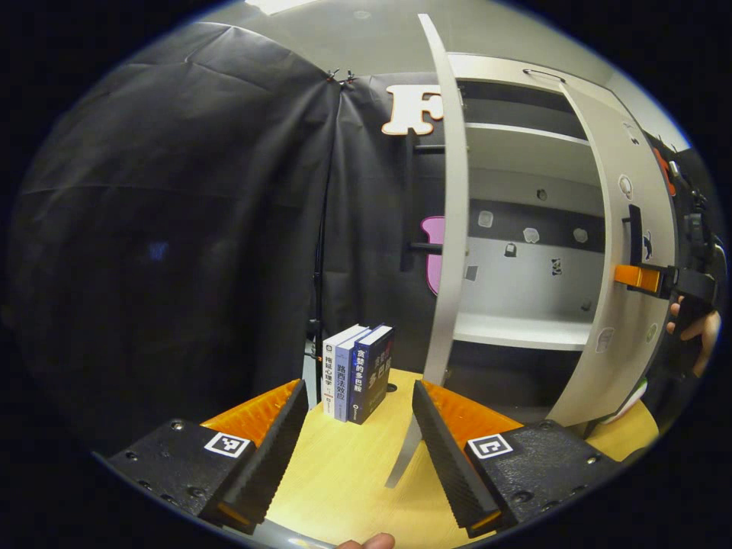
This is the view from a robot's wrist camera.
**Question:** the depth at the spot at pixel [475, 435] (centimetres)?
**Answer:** around 8 cm

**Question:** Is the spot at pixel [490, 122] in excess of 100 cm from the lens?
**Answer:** no

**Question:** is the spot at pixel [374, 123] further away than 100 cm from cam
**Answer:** no

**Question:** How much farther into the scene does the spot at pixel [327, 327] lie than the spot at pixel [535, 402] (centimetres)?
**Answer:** around 43 cm

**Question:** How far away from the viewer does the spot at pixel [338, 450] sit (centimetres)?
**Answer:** around 41 cm

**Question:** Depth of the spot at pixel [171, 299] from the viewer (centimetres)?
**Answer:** around 40 cm

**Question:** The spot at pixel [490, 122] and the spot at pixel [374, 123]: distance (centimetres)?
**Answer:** around 39 cm

